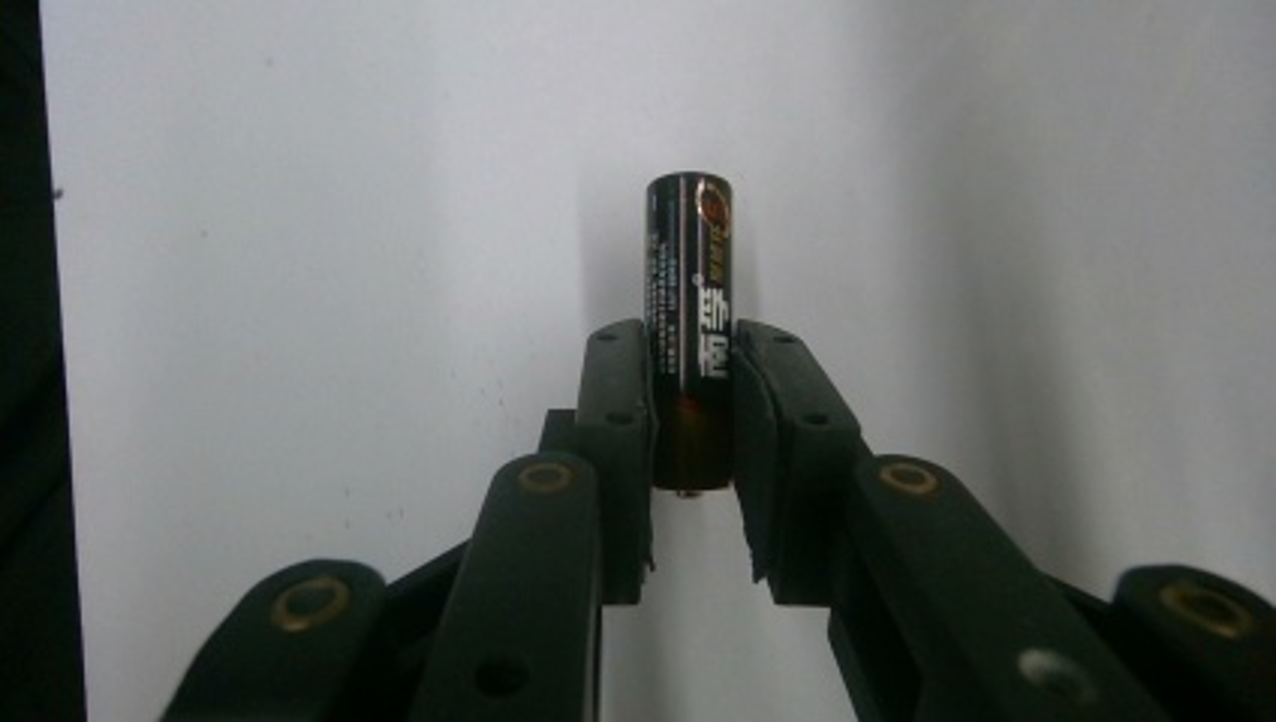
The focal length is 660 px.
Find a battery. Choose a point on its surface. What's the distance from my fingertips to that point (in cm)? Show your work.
Where the fingertips would meet: at (688, 399), depth ≈ 11.2 cm
Battery: at (687, 197), depth ≈ 9.8 cm
Forward = object depth - fingertip depth = 9.8 - 11.2 = -1.4 cm
Right of the fingertips ≈ -0.1 cm
Down from the fingertips ≈ -3.1 cm
Total distance = sqrt(forward^2 + right^2 + down^2) = sqrt((-1.4)^2 + (-0.1)^2 + (-3.1)^2) = 3.4 cm
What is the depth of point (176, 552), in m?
0.122
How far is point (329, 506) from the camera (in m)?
0.123
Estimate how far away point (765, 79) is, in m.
0.132
